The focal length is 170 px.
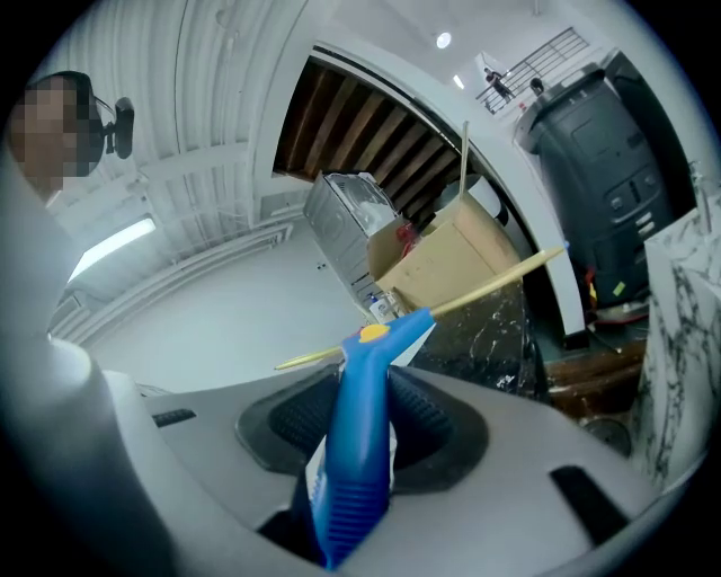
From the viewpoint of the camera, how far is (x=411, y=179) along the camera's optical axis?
2.051 metres

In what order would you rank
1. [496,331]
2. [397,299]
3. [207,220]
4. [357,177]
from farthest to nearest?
[207,220] → [357,177] → [397,299] → [496,331]

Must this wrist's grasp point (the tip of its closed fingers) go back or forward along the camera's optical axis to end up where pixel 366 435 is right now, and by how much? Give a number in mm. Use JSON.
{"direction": "back", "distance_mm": 33}

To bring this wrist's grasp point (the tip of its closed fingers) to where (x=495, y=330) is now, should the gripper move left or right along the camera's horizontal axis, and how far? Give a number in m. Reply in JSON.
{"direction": "right", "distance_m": 0.319}

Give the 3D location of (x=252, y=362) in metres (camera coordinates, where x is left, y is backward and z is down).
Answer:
(1.429, -1.930, 1.040)

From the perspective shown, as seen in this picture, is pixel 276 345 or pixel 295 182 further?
pixel 276 345

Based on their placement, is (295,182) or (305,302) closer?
(295,182)

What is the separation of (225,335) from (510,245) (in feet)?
9.537

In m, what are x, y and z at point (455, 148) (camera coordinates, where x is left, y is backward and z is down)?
(-1.123, -1.516, -1.602)

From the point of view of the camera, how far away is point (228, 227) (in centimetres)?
202.3

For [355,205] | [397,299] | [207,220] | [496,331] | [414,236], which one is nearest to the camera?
[496,331]

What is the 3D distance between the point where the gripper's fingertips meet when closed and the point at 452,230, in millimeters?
512

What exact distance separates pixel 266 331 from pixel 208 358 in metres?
0.862

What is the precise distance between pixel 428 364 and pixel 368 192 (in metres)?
1.352

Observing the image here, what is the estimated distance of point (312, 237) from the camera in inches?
126.81

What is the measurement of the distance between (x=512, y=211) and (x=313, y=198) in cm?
162.2

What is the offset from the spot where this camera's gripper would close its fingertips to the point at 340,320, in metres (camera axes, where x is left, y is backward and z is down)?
(0.323, -2.748, 0.567)

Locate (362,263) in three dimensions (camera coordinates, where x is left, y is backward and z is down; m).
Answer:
(-0.016, -1.278, -0.162)

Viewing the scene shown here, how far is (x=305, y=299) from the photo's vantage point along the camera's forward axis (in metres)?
2.677

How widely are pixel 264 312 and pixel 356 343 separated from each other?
8.458 ft

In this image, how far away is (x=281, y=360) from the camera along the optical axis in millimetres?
2134

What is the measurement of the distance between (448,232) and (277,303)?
8.213 ft

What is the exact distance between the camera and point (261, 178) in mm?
1503

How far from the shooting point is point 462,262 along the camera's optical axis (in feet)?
1.664

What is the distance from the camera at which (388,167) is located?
182.0cm

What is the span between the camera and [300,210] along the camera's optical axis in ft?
8.004

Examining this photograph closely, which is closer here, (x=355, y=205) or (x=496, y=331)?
(x=496, y=331)
